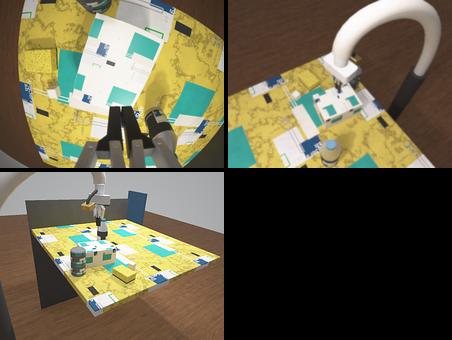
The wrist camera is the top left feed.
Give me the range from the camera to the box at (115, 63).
188 mm
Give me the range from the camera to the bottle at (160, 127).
241 mm
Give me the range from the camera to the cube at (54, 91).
279 mm
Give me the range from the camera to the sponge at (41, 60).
237 mm
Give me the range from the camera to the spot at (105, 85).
204 mm
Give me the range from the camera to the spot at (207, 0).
707 mm
